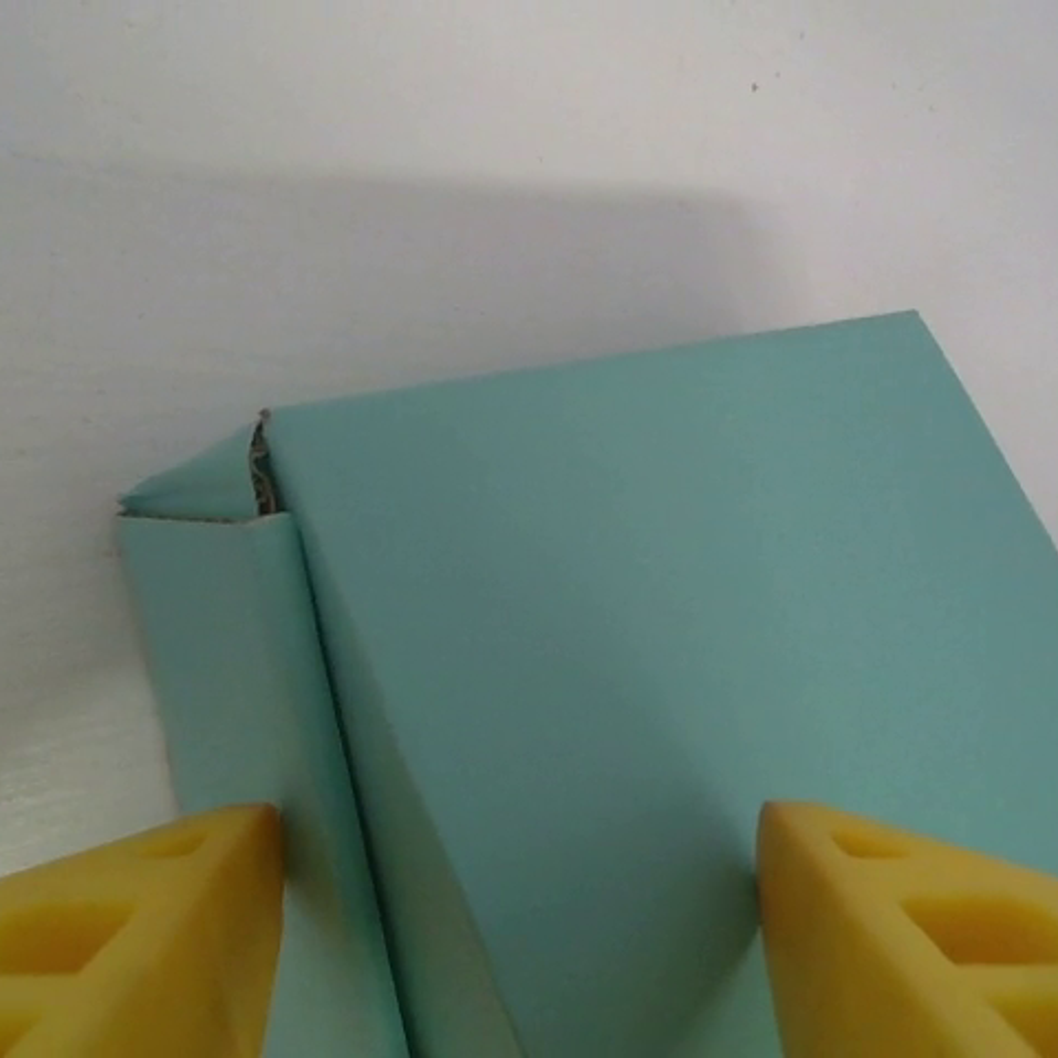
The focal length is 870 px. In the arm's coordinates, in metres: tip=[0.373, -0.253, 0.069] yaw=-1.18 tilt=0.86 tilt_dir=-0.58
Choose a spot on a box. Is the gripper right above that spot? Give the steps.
Box: at (668, 662)
Where the gripper would land: (502, 849)
Offset right in the image ≈ 0.019 m
Offset up in the image ≈ 0.019 m
Image right, in the arm's axes = (cos(yaw), sin(yaw)) = (cos(-1.18), sin(-1.18)) = (0.381, -0.925)
Image up, in the arm's axes = (-sin(yaw), cos(yaw)) = (0.925, 0.381)
Move = offset right × image right + offset up × image up = 0.019 × (0.381, -0.925) + 0.019 × (0.925, 0.381) = (0.025, -0.010) m
New position = tip + move = (0.373, -0.253) + (0.025, -0.010) = (0.398, -0.263) m
Length of the move = √(0.025² + (-0.010)²) = 0.027 m
Lined up (within 0.02 m)? 0.027 ≥ 0.02, so no
